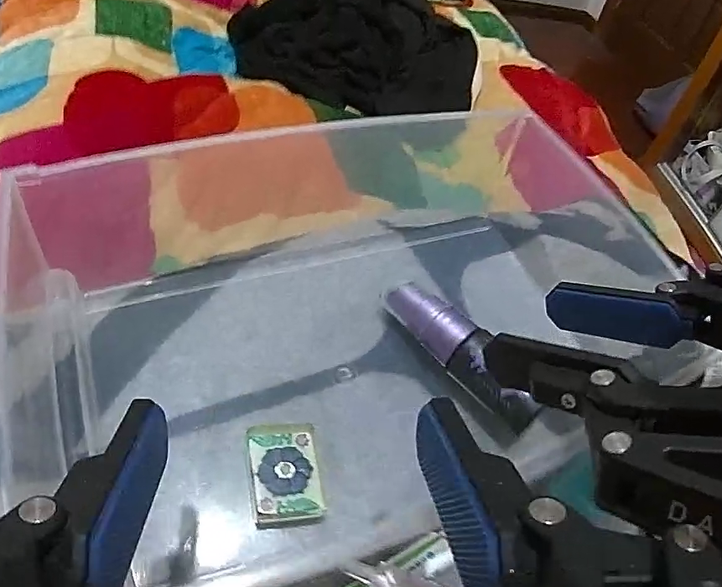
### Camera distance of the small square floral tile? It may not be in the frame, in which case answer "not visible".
17.3cm.

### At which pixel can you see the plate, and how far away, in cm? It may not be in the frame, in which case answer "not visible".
not visible

